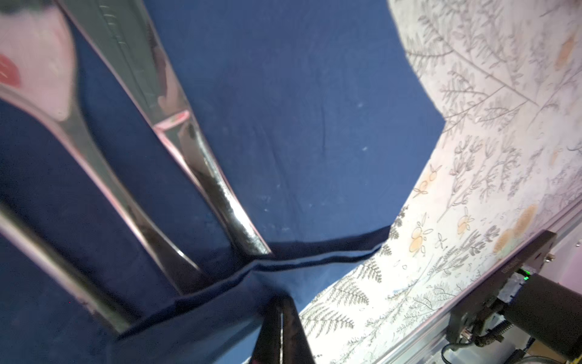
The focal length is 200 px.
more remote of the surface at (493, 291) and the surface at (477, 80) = the surface at (493, 291)
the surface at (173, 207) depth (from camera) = 2.6 in
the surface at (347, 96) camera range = 3.0 in
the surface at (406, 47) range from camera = 3.5 in
